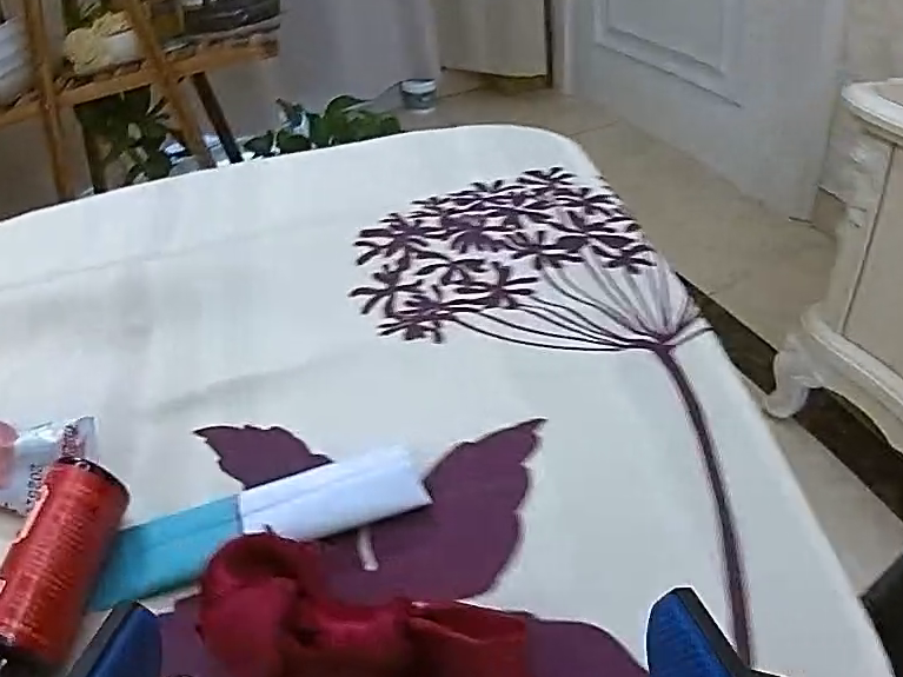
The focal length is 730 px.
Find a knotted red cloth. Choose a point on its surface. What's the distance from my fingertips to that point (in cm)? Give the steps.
Where the fingertips would meet: at (408, 619), depth ≈ 12.9 cm
Knotted red cloth: at (291, 641), depth ≈ 13.5 cm
Ahead = object depth - fingertip depth = 13.5 - 12.9 = 0.6 cm
Right of the fingertips ≈ -2.3 cm
Down from the fingertips ≈ 0.6 cm
Straight-line distance = √(ahead² + right² + down²) = √(0.6² + (-2.3)² + 0.6²) = 2.5 cm
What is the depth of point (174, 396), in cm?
22.3
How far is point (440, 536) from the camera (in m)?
0.172
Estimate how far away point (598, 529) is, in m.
0.167
